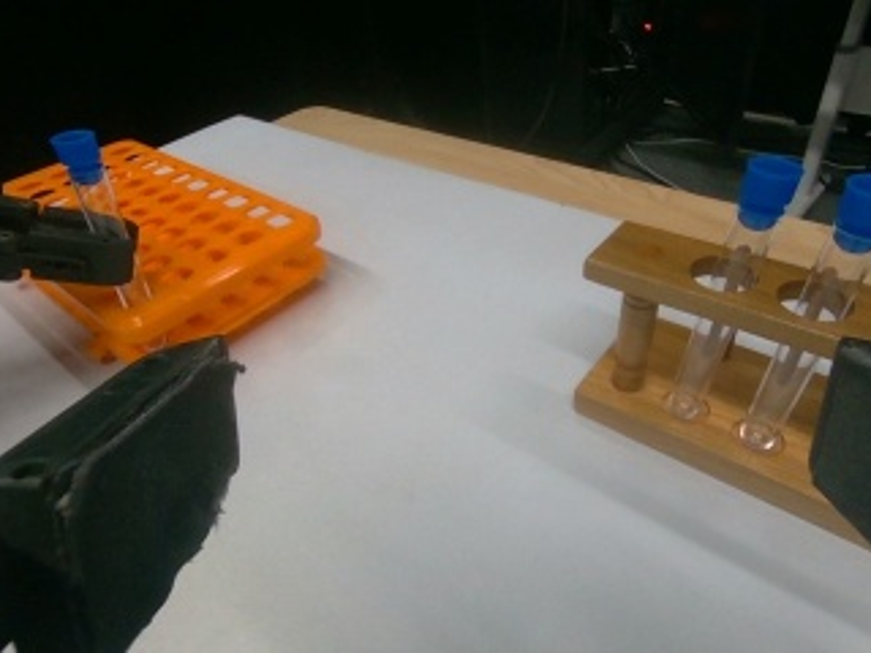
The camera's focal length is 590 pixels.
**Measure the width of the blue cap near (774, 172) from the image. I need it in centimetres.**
1.5

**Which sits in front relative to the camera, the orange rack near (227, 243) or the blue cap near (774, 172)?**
blue cap

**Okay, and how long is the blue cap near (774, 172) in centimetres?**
2.2

